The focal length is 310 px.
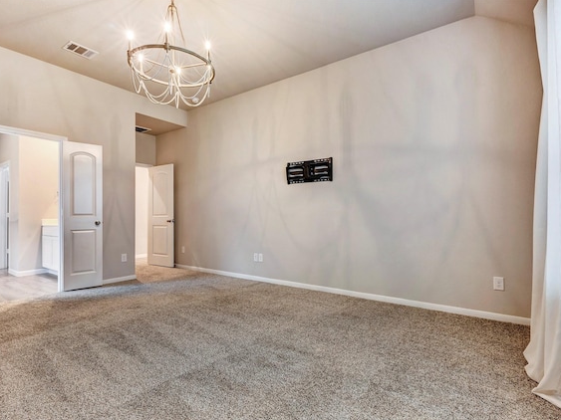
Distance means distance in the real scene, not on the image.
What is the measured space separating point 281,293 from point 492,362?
243 centimetres

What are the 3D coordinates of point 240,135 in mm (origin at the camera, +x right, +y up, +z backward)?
(-659, 1222, -5059)

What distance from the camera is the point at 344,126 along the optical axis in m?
3.97

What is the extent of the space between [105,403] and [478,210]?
343cm

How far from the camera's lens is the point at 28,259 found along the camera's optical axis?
18.2ft

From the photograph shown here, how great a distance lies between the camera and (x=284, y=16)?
3.07 m

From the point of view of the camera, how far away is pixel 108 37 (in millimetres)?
3444

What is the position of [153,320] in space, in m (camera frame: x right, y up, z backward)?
(-1.23, -1.08, -2.99)

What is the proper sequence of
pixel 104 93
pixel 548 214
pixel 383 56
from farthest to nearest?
pixel 104 93
pixel 383 56
pixel 548 214

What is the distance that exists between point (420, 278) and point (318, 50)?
2941mm

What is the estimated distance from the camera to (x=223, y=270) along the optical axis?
17.4 ft

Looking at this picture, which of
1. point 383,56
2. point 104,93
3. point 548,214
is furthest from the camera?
point 104,93

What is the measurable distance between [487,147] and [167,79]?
4193 millimetres

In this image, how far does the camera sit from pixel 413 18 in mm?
3131

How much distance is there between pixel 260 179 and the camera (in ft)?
15.8

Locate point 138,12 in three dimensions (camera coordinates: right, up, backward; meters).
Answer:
(-1.40, 1.95, -3.02)

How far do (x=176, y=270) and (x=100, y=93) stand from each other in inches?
126

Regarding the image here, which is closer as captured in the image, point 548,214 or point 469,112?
point 548,214

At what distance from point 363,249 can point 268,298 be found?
1.32 metres

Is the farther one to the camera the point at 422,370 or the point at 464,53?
the point at 464,53

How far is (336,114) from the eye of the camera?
4035 mm

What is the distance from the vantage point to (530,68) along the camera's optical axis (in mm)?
2864
